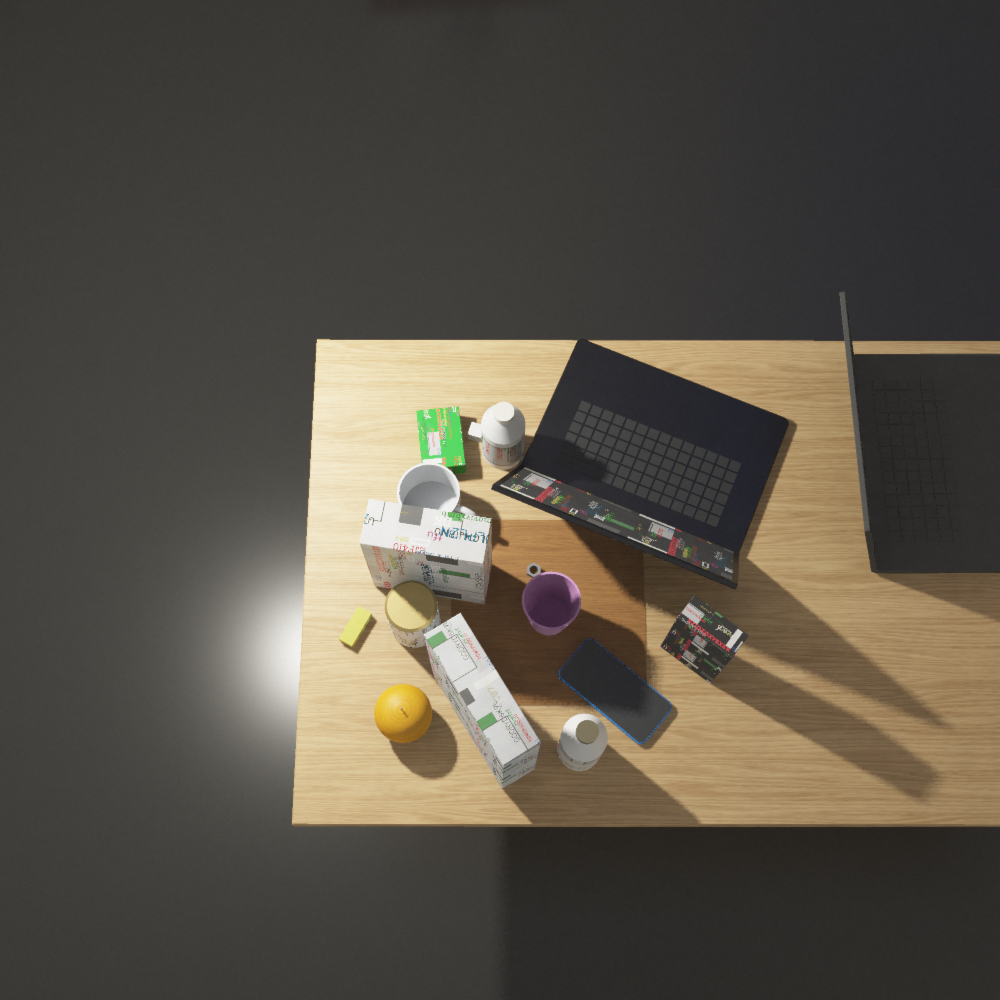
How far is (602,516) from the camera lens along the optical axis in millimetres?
1773

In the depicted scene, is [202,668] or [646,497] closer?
[646,497]

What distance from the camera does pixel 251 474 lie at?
2.769 m

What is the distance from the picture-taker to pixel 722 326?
288.9 cm

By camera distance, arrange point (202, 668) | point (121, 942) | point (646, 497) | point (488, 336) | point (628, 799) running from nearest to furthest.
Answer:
point (628, 799) < point (646, 497) < point (121, 942) < point (202, 668) < point (488, 336)

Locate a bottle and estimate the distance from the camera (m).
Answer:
(582, 742), 1.642 m

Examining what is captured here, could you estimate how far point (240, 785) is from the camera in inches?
100.59

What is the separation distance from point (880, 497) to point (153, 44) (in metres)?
2.193

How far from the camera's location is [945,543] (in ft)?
6.198

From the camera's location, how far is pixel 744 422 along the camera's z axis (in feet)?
6.399

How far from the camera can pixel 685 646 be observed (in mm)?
1759

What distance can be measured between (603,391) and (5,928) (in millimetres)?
1590

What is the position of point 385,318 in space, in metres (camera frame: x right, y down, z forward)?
(-0.262, -0.416, 2.892)

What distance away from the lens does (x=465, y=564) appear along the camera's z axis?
5.501 ft

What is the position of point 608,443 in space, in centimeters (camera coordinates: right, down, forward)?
(16.6, -8.7, 193.7)

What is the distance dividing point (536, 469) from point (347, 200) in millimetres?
1323

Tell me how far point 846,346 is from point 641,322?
3.780ft

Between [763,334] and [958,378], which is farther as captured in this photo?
[763,334]
